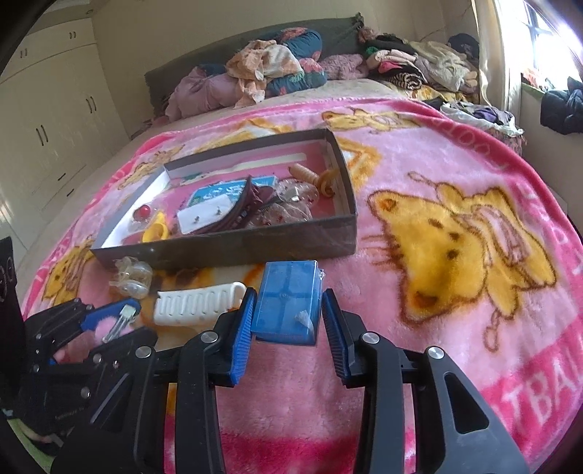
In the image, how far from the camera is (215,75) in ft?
3.42

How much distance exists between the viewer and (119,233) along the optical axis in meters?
0.25

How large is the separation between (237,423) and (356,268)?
5.54 inches

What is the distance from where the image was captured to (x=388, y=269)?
6.09 inches

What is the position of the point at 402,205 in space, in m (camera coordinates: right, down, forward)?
(0.116, -0.035, 0.206)

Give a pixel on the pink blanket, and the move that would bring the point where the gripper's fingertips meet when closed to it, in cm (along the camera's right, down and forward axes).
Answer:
[419, 310], offset (8.7, 1.1, -0.2)

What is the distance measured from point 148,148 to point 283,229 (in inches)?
31.12

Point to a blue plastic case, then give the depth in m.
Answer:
[288,303], 0.104 m

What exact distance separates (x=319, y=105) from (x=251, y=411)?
72.3cm

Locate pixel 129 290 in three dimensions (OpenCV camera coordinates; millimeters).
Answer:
(-151, 47, 169)

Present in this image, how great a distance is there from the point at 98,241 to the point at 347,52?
2.02 metres

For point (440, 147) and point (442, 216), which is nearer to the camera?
point (442, 216)

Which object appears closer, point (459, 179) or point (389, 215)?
point (389, 215)

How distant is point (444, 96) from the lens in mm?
1002

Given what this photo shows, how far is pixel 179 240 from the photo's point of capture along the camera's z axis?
168mm

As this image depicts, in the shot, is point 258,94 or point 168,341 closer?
point 168,341

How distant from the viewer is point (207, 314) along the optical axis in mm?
135

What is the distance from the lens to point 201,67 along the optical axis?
143.0 cm

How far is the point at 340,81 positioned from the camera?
1.16m
